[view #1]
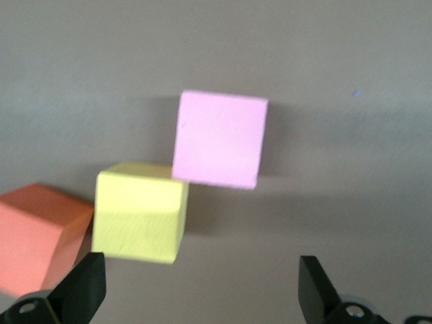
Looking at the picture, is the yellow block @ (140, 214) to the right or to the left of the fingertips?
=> left
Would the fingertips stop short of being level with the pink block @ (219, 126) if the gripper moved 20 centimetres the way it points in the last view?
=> No.
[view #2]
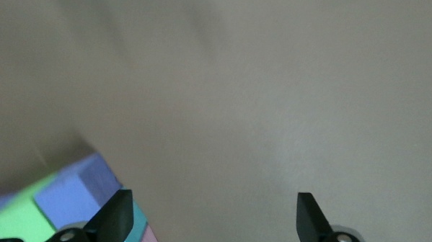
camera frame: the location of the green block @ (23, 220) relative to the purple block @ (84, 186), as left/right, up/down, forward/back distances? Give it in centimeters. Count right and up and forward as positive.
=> -7.2, -4.1, 0.7
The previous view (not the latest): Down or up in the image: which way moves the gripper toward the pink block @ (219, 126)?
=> up
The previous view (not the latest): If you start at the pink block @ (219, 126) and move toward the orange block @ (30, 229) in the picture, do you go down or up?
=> down
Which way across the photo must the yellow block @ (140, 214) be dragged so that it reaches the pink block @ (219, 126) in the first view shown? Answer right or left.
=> right
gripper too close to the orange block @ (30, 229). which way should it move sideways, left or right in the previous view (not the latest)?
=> right
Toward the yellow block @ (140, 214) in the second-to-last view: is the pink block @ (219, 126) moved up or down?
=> down
